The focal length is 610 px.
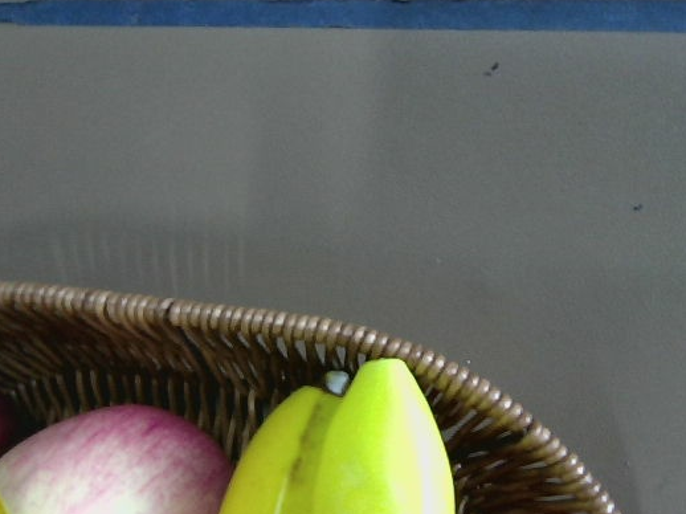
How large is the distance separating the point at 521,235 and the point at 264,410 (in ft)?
0.349

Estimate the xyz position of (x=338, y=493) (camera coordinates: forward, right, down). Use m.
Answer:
(0.141, -0.001, 0.054)

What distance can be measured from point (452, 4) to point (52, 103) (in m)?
0.153

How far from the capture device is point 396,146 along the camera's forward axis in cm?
21.0

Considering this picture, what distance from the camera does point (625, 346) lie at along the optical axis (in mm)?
197

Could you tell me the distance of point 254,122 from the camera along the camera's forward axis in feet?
0.724

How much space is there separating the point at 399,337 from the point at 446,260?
32mm

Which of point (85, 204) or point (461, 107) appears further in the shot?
point (85, 204)

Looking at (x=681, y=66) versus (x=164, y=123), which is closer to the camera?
(x=681, y=66)

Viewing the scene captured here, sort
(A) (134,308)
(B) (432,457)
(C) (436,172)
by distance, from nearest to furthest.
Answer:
(B) (432,457) → (A) (134,308) → (C) (436,172)

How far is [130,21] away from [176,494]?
0.165 m

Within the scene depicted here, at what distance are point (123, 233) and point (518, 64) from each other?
15.5 centimetres

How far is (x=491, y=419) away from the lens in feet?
0.549

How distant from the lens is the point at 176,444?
0.192 metres

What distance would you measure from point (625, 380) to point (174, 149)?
17.8 cm

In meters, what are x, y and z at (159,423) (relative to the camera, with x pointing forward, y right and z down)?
(0.198, -0.058, 0.053)

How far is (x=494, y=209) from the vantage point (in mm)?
204

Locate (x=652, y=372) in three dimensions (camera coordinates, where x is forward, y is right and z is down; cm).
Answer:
(19.6, 10.2, 3.8)

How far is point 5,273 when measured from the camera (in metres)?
0.248

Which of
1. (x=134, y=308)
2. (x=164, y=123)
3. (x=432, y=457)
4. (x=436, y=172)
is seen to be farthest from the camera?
(x=164, y=123)

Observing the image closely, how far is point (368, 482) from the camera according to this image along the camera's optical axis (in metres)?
0.139

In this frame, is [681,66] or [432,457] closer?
[432,457]

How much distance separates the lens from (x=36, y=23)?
0.238 m
